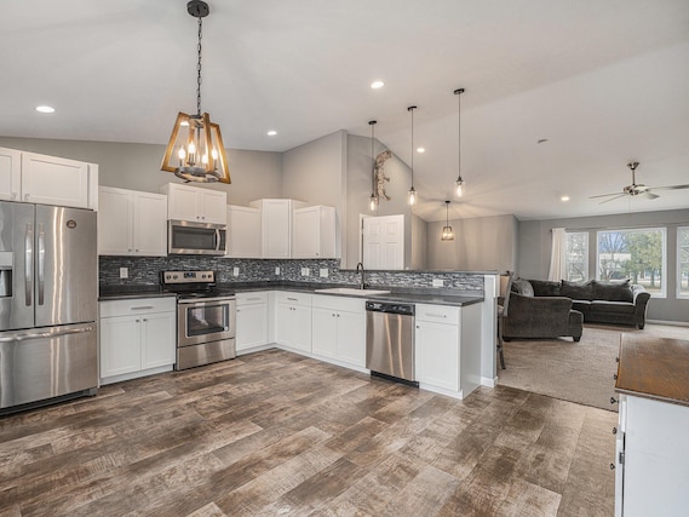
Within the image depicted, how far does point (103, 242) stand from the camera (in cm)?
369

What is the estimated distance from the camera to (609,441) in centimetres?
260

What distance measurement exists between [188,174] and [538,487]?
2.78 m

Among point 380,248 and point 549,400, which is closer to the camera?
point 549,400

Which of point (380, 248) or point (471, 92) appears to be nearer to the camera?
point (471, 92)

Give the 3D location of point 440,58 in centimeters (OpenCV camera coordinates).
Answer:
(84, -176, 313)

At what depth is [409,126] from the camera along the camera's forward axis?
5011 millimetres

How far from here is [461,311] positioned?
3252 mm

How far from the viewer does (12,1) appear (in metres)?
1.94

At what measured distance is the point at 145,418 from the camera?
2.77 m

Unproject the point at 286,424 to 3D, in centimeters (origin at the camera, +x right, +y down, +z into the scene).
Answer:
(-46, 129, 272)

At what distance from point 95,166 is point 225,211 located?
1659mm

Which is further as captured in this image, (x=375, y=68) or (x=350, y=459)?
(x=375, y=68)

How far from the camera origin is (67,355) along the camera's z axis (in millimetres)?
3047

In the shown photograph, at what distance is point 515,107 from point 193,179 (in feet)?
13.5

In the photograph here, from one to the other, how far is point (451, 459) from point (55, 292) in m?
3.45

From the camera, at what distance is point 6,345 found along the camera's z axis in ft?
9.00

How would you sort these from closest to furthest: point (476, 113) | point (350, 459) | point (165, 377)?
point (350, 459)
point (165, 377)
point (476, 113)

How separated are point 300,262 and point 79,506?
405 centimetres

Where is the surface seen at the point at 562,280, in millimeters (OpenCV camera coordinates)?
(5225, 524, 8698)

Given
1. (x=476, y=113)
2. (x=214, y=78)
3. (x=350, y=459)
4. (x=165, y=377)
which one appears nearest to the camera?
(x=350, y=459)

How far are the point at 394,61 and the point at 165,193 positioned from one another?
3.07m

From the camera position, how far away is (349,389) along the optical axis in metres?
3.50
